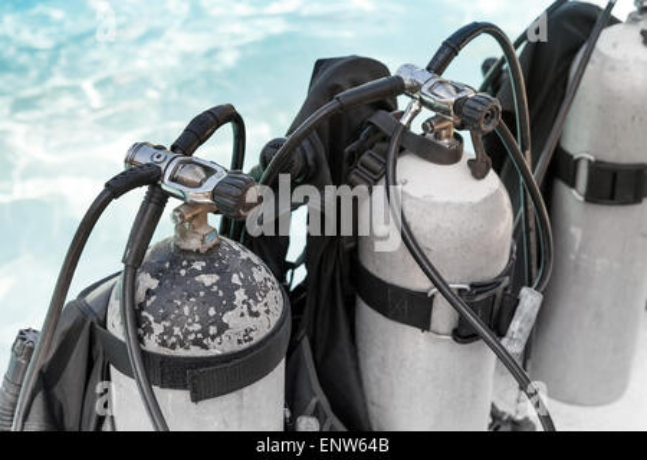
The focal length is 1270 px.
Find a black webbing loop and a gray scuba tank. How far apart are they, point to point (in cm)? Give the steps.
Black webbing loop: at (206, 367), depth ≈ 128.6 cm
Gray scuba tank: at (204, 337), depth ≈ 128.6 cm
Offset across the image ≈ 3.0 cm
Depth offset = 128.6 - 128.6 = 0.0 cm
Total distance = √(offset across the image² + depth offset²) = √(3.0² + 0.0²) = 3.0 cm
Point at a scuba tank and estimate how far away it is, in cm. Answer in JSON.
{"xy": [404, 296], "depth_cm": 150.6}
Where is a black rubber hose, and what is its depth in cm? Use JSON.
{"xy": [455, 298], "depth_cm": 140.8}
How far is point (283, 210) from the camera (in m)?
1.519
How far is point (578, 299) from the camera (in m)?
1.869
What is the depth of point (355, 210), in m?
1.524
